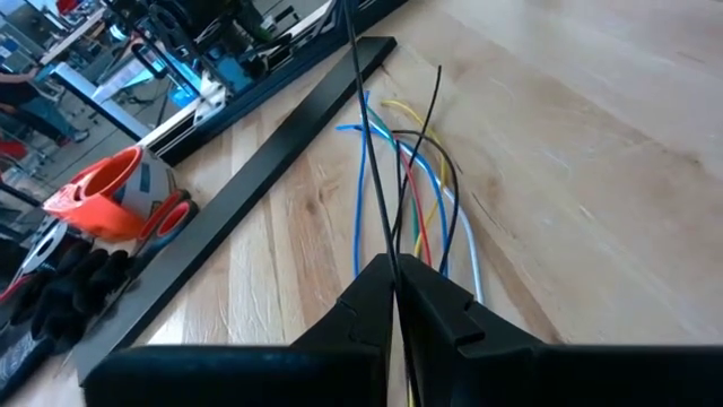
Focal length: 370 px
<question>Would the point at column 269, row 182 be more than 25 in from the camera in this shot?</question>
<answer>No</answer>
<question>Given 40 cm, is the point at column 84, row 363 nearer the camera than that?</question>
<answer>Yes</answer>
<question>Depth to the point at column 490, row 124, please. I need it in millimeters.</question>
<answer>The depth is 235 mm.</answer>
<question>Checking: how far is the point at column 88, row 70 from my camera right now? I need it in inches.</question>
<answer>Roughly 94.6 in.</answer>
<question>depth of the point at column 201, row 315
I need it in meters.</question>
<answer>Depth: 0.268 m.</answer>
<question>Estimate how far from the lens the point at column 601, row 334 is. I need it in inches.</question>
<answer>Roughly 5.6 in from the viewpoint.</answer>
